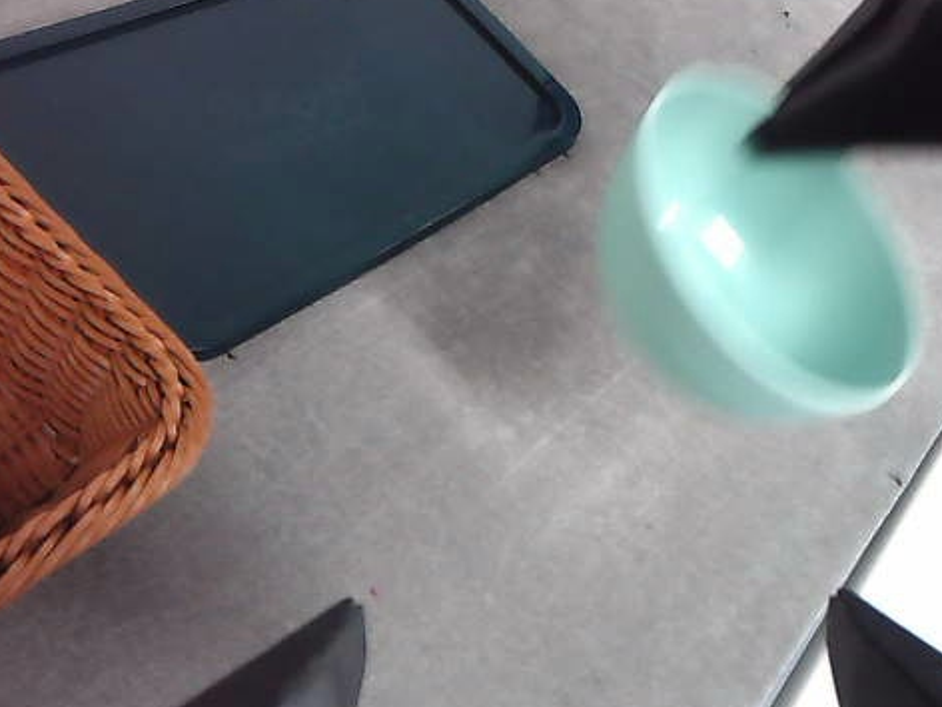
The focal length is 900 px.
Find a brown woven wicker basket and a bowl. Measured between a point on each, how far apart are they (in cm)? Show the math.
Brown woven wicker basket: pixel (80, 402), depth ≈ 30.2 cm
Bowl: pixel (755, 276), depth ≈ 35.8 cm
Difference in the image plane ≈ 23.9 cm
Depth difference = 35.8 - 30.2 = 5.6 cm
Total distance = √(difference in the image plane² + depth difference²) = √(23.9² + 5.6²) = 24.5 cm
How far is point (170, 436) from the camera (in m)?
0.273
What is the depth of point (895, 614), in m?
0.435
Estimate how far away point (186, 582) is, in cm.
31.6
